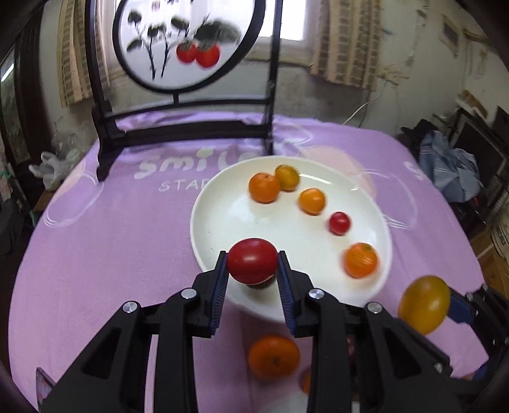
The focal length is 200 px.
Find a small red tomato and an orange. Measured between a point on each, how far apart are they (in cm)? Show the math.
Small red tomato: at (251, 260), depth ≈ 10.3 cm
Orange: at (274, 356), depth ≈ 12.4 cm
Offset in the image plane ≈ 9.2 cm
Depth offset = 12.4 − 10.3 = 2.1 cm
Straight-line distance = √(offset in the image plane² + depth offset²) = √(9.2² + 2.1²) = 9.4 cm
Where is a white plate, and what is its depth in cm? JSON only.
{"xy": [225, 215], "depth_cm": 25.6}
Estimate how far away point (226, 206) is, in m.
0.263
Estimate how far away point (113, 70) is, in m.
0.612
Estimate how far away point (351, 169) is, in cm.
33.3
